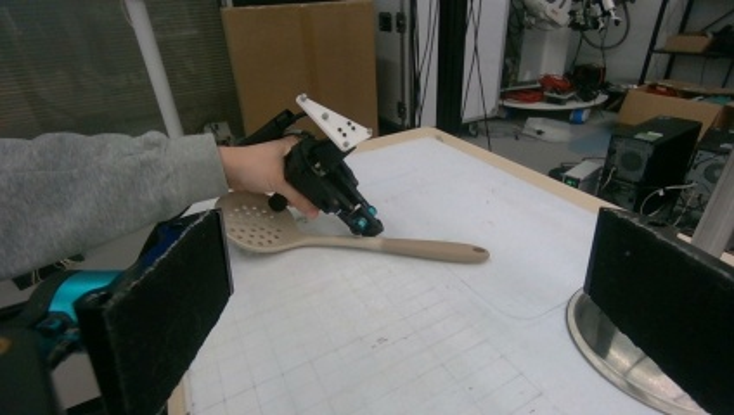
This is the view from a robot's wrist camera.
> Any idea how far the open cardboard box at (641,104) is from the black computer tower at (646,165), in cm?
117
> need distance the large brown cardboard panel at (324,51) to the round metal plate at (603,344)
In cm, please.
190
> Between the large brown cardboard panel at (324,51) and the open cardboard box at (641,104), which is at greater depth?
open cardboard box
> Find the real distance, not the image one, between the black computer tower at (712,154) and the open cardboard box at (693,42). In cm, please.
184
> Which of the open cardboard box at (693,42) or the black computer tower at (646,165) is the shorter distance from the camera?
black computer tower
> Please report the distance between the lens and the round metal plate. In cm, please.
30
